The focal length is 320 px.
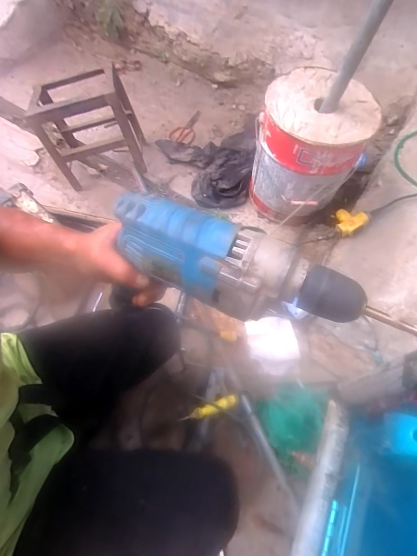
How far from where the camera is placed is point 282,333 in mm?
890

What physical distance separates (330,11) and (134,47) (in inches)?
35.96

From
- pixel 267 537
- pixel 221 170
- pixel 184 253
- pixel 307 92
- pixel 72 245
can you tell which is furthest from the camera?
pixel 221 170

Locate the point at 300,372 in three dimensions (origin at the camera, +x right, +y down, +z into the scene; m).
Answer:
(0.243, 0.251, 0.836)

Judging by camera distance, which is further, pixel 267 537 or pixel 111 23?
pixel 111 23

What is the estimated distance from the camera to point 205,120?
137.3 cm

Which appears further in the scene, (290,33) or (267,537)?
(290,33)

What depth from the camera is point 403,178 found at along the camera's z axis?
0.990 m

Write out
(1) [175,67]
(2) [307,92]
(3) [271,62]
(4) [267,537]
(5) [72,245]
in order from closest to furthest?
(5) [72,245] → (4) [267,537] → (2) [307,92] → (3) [271,62] → (1) [175,67]

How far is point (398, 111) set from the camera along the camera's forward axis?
1141 millimetres

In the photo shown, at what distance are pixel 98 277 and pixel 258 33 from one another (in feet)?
3.730

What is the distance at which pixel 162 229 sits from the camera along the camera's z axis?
273mm

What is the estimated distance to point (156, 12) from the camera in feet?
4.592

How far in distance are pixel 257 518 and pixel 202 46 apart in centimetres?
164.7

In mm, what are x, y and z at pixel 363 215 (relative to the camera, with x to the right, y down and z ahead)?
(451, -182, 915)

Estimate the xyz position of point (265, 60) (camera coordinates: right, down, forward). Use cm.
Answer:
(23.3, -88.5, 128.1)

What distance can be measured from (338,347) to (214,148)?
33.01 inches

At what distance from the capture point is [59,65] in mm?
1610

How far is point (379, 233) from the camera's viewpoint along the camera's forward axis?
93.5 centimetres

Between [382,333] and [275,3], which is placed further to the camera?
[275,3]

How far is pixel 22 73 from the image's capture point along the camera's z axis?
1.559m

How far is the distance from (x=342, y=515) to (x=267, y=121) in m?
0.802

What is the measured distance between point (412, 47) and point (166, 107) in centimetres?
96.2
